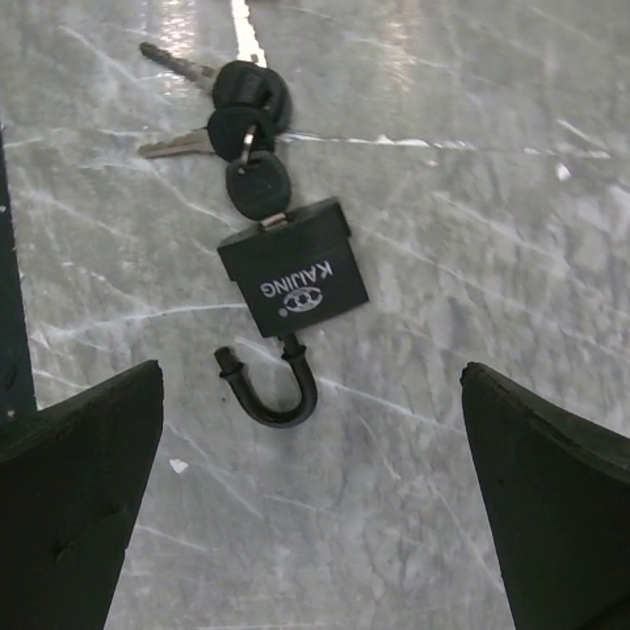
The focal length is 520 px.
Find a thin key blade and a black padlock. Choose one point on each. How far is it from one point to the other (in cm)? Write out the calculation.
Thin key blade: pixel (193, 71), depth ≈ 22.0 cm
Black padlock: pixel (292, 268), depth ≈ 22.0 cm
Offset across the image ≈ 9.5 cm
Depth offset = 22.0 − 22.0 = 0.0 cm
Straight-line distance = √(offset across the image² + depth offset²) = √(9.5² + 0.0²) = 9.5 cm
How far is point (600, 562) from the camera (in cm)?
7.3
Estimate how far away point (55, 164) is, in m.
0.231
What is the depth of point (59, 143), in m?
0.229
